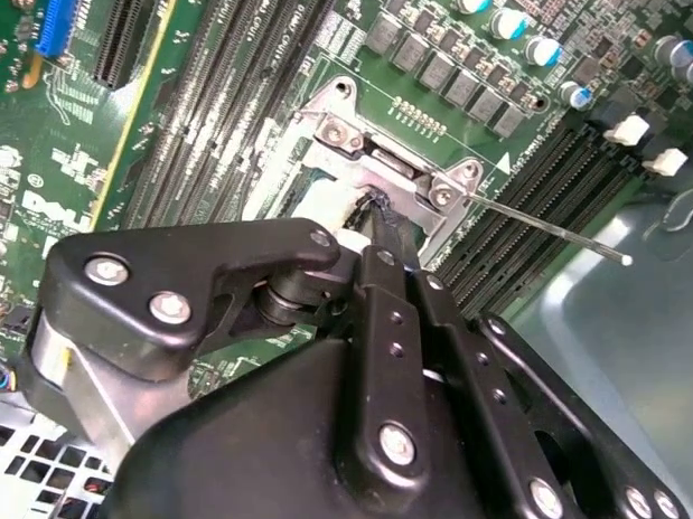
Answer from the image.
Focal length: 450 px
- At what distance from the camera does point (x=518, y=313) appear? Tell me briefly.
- 202 mm.
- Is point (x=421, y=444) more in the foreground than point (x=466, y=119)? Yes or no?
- Yes
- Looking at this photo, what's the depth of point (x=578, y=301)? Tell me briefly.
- Point (x=578, y=301) sits about 182 mm away.
